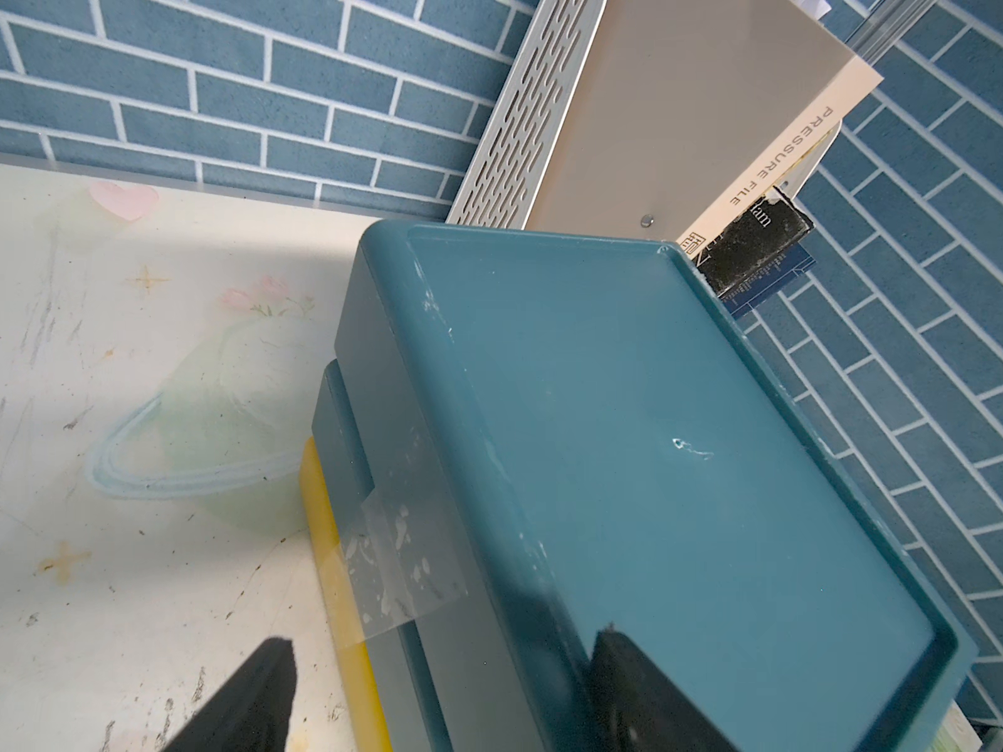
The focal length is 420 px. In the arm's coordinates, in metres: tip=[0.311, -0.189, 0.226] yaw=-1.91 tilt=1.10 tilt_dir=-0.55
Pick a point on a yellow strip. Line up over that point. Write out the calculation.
Yellow strip: pixel (362, 693)
Where the gripper would land: (305, 679)
Error right in the picture ~ 0.026 m
Error up in the picture ~ -0.008 m
Picture right, in the arm's axes = (cos(yaw), sin(yaw)) = (cos(-1.91), sin(-1.91)) = (-0.333, -0.943)
Picture up, in the arm's axes = (-sin(yaw), cos(yaw)) = (0.943, -0.333)
Move = error right * picture right + error up * picture up = 0.026 * (-0.333, -0.943) + (-0.008) * (0.943, -0.333) = (-0.016, -0.022) m
Target = tip + move = (0.311, -0.189) + (-0.016, -0.022) = (0.295, -0.211) m
Distance to move = sqrt((-0.016)**2 + (-0.022)**2) = 0.027 m
Lined up to begin with (within 0.02 m)? 0.027 >= 0.02, so no
